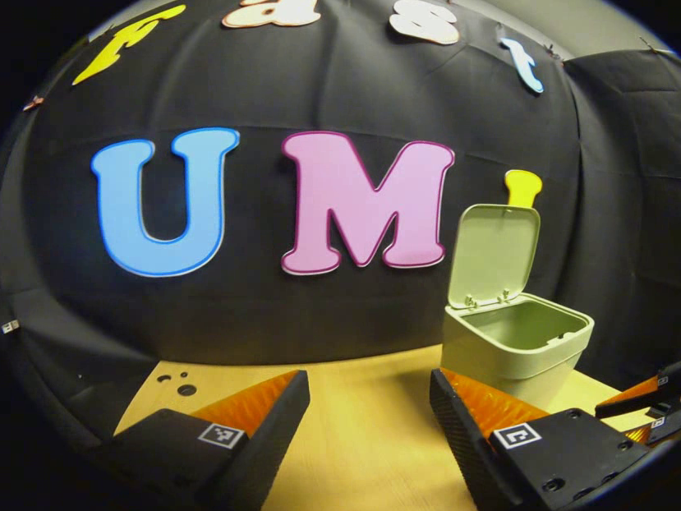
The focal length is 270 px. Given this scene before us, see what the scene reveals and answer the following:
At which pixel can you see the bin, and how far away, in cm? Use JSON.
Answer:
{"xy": [514, 341], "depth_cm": 42.0}

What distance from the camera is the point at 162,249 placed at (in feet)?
1.366

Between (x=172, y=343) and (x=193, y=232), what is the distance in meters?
0.335

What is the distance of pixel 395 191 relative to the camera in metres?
0.500

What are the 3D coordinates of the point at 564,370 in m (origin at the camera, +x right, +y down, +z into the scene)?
(0.321, 0.194, 0.242)

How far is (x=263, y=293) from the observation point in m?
0.512

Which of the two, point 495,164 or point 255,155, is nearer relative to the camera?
point 255,155

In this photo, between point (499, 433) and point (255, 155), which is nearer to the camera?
point (499, 433)

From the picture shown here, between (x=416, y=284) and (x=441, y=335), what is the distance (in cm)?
21.4

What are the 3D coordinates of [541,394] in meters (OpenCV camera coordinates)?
(0.284, 0.232, 0.245)

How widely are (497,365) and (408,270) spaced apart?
1.107 ft

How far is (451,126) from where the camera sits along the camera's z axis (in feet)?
1.578

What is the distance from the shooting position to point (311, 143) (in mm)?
441

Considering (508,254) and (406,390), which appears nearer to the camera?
(508,254)

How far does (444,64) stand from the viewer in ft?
1.403

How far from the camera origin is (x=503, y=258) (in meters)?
0.396

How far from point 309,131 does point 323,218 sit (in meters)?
0.190

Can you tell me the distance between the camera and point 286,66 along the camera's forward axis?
1.247 ft
